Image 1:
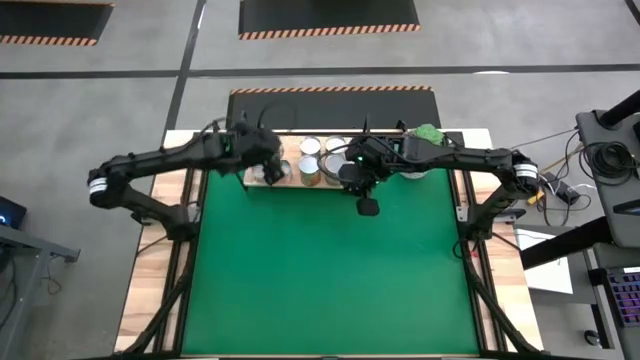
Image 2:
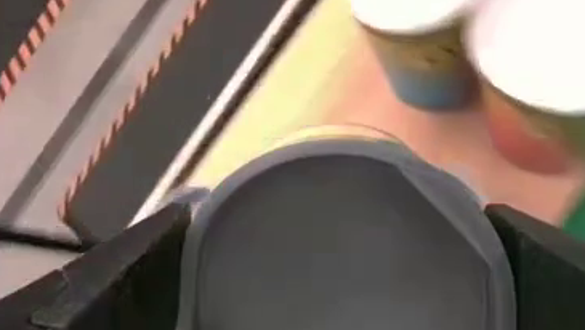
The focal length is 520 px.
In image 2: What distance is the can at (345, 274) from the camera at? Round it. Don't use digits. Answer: Eleven centimetres.
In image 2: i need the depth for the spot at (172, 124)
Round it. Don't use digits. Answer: One hundred fifty-eight centimetres.
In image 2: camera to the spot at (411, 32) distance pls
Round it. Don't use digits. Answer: Twenty-two centimetres.
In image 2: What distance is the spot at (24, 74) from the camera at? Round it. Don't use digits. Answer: One hundred ninety-six centimetres.
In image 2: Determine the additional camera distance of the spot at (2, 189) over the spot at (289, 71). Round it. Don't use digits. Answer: One hundred fifty-one centimetres.
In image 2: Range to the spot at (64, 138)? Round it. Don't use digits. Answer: One hundred eighty centimetres.
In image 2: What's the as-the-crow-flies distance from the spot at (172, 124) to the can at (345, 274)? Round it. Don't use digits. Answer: One hundred fifty-three centimetres.
